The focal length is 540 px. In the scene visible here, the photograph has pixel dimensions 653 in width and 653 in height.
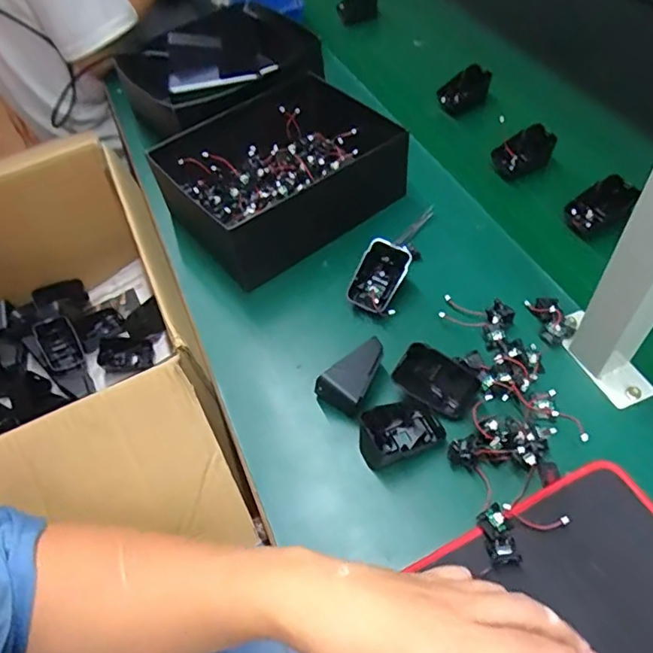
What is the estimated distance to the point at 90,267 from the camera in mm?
730

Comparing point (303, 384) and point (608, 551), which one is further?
point (303, 384)

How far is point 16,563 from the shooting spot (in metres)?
0.336

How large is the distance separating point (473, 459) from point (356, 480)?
98 millimetres

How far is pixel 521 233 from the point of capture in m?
0.879

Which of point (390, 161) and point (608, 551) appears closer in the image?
point (608, 551)

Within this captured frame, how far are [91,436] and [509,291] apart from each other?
0.433 m

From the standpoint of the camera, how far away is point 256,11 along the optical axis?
29.02 inches

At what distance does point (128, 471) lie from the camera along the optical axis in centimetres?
44.7

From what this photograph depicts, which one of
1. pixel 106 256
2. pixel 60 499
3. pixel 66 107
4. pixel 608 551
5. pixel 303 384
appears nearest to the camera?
pixel 608 551

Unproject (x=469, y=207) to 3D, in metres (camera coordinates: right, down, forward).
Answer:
(0.156, -0.130, 0.589)

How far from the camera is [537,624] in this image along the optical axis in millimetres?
330

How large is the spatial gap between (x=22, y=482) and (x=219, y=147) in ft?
1.330

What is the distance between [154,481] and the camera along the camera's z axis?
45.1cm

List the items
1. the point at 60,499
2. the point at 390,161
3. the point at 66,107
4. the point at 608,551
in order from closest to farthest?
the point at 608,551 < the point at 60,499 < the point at 390,161 < the point at 66,107

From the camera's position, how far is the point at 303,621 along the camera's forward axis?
315 millimetres

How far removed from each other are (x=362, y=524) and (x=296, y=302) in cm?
24.0

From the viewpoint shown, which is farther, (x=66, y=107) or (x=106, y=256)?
(x=66, y=107)

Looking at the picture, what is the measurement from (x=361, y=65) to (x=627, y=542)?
0.842 meters

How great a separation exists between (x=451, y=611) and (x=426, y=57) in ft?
3.228

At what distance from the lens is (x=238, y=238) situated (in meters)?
0.609

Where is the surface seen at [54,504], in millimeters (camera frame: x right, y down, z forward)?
(-219, 143, 433)

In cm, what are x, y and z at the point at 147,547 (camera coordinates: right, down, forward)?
(-11.8, 14.6, 35.6)
